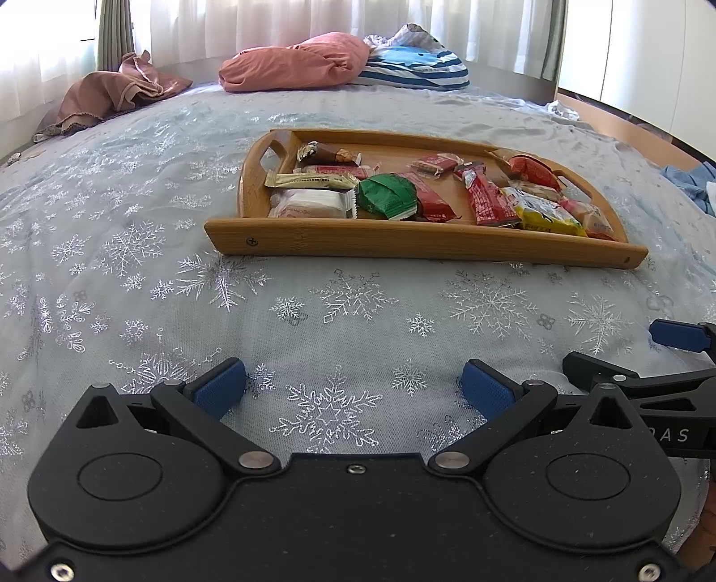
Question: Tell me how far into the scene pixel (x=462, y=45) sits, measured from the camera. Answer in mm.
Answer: 1296

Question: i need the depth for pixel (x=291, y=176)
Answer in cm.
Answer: 26.3

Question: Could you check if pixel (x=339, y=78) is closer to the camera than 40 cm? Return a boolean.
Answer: false

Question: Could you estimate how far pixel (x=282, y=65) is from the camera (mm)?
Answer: 871

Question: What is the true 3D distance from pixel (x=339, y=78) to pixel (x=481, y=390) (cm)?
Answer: 105.4

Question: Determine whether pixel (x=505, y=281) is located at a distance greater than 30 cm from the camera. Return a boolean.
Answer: false

